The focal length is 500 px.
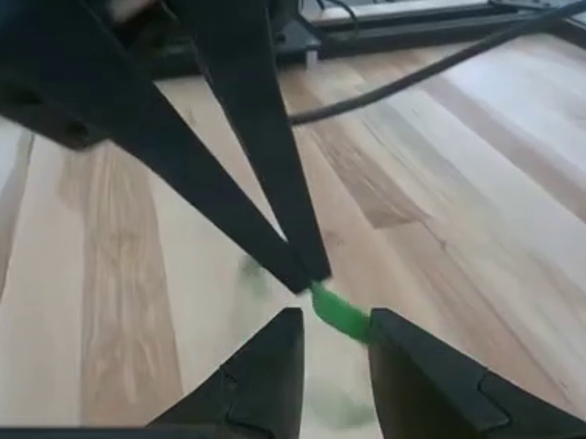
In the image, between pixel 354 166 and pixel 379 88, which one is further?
pixel 379 88

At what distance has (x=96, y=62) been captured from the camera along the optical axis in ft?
0.309

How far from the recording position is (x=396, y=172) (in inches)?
14.80

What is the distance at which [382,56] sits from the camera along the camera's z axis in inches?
22.03

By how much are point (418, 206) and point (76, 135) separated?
0.879 ft

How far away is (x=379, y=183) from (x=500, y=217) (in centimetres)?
8.4

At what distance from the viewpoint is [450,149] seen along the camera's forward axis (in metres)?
0.403

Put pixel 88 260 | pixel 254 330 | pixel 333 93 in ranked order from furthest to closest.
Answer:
pixel 333 93
pixel 88 260
pixel 254 330

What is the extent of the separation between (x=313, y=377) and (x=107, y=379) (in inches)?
3.84

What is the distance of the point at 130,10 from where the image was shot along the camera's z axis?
0.113 metres

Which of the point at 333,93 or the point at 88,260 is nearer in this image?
the point at 88,260

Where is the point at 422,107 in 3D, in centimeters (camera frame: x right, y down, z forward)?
(11.8, -10.1, 46.2)

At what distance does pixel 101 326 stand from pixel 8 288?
6.8 centimetres

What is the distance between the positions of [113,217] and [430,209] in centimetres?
21.2

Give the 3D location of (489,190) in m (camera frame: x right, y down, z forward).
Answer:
(0.138, -0.020, 0.355)

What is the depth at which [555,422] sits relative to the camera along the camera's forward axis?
60 mm

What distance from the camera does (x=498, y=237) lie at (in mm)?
315

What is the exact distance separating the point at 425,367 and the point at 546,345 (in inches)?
8.19

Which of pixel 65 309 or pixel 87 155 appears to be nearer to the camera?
pixel 65 309

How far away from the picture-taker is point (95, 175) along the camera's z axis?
14.82 inches

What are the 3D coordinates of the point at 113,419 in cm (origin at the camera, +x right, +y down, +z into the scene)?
(-7.9, 8.9, 21.8)

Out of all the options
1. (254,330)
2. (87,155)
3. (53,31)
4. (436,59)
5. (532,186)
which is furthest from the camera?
(436,59)

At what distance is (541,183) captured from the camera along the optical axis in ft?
1.192
